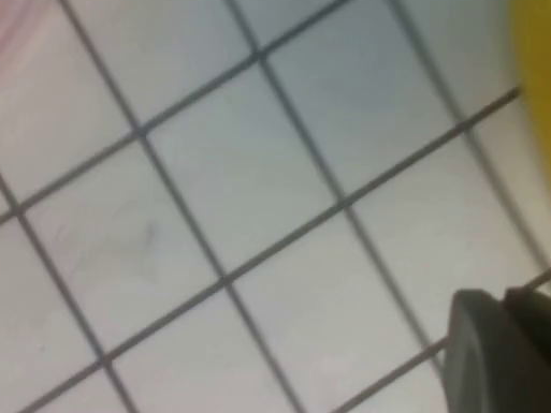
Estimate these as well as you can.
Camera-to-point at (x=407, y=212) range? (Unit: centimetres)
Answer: 20.4cm
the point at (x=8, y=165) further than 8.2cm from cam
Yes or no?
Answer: yes
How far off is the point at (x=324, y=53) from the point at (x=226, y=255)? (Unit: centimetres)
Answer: 7.1cm
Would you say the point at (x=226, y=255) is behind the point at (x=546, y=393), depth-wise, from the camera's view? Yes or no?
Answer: yes
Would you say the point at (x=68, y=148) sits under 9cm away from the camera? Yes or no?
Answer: no
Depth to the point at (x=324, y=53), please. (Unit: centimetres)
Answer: 20.7cm
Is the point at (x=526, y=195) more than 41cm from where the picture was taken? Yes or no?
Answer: no
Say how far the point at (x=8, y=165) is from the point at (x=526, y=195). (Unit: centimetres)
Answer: 15.9cm
